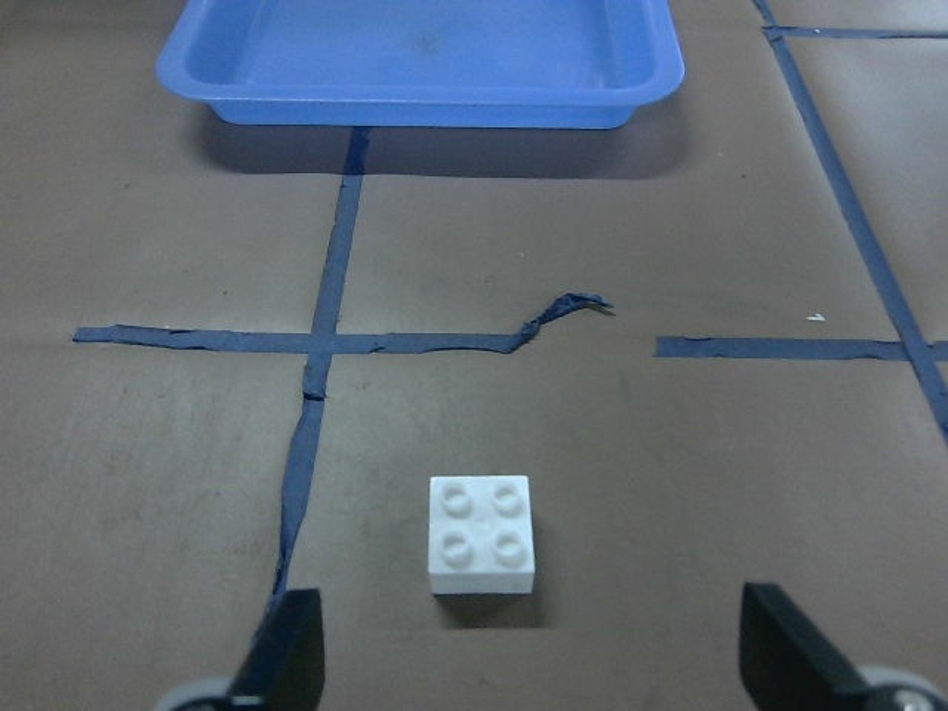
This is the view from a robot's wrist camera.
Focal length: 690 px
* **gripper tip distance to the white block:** 0.056 metres.
